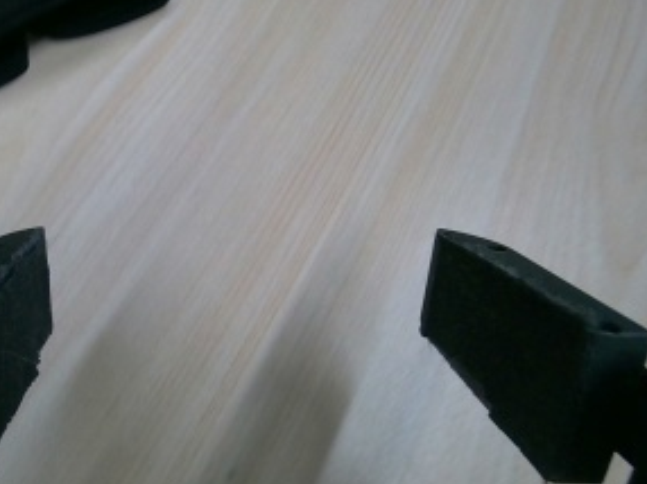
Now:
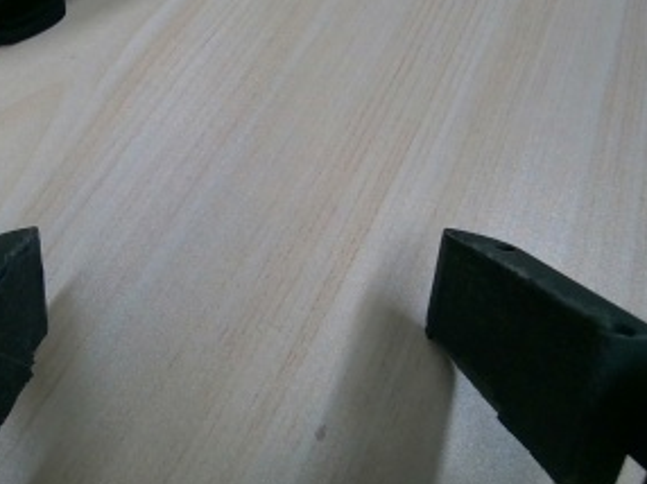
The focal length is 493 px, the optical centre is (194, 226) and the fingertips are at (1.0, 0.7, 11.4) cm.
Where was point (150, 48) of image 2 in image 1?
[106, 105]
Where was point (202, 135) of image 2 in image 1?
[157, 184]
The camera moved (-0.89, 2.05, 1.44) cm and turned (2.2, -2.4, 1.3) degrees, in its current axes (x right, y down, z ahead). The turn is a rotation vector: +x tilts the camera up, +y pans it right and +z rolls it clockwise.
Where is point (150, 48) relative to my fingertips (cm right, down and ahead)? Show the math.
In image 1: (106, 105)
Lens distortion: small
Without the rotation = (106, 105) rotated by (-2.2, 2.4, -1.3) degrees = (125, 127)
Shift in y = 127 - 48 = 79 px
Pixels from centre = 127 - 226 = -99 px
Depth = (focal length * move down - pixels from centre * move ahead) / shift = (493 * 2.05 - (-99) * 1.44) / 79 = (1010.65 - (-142.56)) / 79 = 1153.21 / 79 = 14.6 cm
Right of the camera = (x - centre x) * depth / focal length = (150 - 194) * 14.6 / 493 = -1.3 cm
Down from the camera = (y - centre y) * depth / focal length = (48 - 226) * 14.6 / 493 = -5.3 cm
Offset = (right, down, depth) - fingertips = (-1.3, -5.3, 14.6) - (1.0, 0.7, 11.4) = (-2.3, -6.0, 3.2) cm
Between the fingers? no
